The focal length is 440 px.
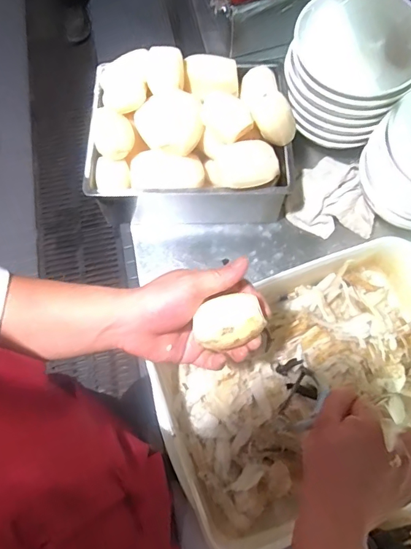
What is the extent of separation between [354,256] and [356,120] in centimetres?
21.6

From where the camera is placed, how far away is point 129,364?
4.953 ft

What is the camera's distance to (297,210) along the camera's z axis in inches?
28.32

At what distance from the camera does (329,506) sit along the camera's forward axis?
0.382 m

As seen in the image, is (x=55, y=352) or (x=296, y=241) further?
(x=296, y=241)

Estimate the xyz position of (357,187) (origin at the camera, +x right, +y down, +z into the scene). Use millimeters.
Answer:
(246, -142, 705)

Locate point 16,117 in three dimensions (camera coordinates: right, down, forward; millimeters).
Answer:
(-790, -656, 1791)

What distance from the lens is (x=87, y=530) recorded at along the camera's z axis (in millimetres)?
318

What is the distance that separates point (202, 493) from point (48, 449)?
0.287 metres

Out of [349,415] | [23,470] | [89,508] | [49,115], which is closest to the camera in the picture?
[23,470]

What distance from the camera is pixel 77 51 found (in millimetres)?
1685

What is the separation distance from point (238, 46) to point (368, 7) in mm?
248

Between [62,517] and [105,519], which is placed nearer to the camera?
[62,517]

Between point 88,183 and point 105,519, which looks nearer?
point 105,519

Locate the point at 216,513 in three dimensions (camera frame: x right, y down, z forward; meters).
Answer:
(0.013, 0.290, 0.570)

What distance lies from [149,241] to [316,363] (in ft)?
1.095

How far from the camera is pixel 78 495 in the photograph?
324 mm

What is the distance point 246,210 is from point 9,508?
1.769 ft

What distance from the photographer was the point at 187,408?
1.916 ft

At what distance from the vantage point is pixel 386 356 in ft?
1.919

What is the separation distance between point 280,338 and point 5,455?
355 millimetres

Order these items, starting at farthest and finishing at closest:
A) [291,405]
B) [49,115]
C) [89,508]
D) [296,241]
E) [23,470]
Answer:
[49,115]
[296,241]
[291,405]
[89,508]
[23,470]

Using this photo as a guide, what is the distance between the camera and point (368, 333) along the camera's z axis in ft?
1.891
